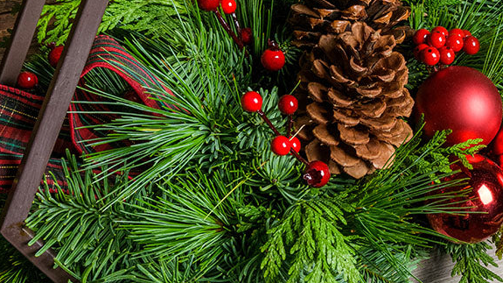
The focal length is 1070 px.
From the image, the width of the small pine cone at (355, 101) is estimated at 7.1 centimetres.
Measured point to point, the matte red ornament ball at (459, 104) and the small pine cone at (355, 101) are 7.2 centimetres apart.
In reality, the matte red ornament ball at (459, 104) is 5.9 centimetres wide.
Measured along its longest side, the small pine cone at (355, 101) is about 10.2 centimetres.
